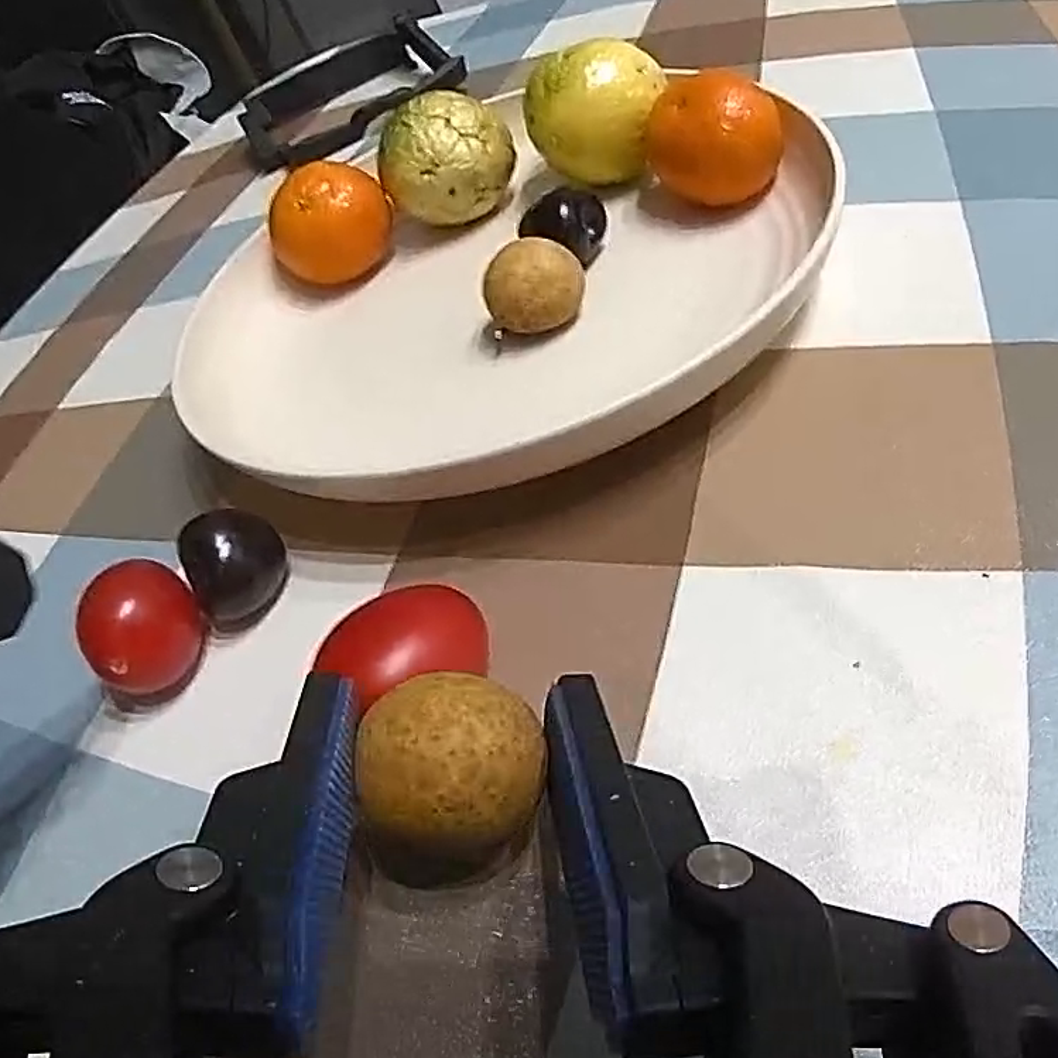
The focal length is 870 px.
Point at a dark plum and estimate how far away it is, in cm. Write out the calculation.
Location: (232, 567)
Edge pixels: (208, 512), (265, 615)
Span in pixels = sqrt((265 - 208)^2 + (615 - 512)^2) = 118 px
True span: about 2.6 cm
Depth = focal length * true span / span in pixels = 870 * 2.6 / 118 = 19.2 cm
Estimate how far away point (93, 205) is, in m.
0.76
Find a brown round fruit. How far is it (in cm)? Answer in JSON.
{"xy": [451, 779], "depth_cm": 11.3}
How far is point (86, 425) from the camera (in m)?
0.31
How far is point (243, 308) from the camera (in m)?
0.28
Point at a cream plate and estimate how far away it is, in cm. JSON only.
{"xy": [352, 423], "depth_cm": 23.2}
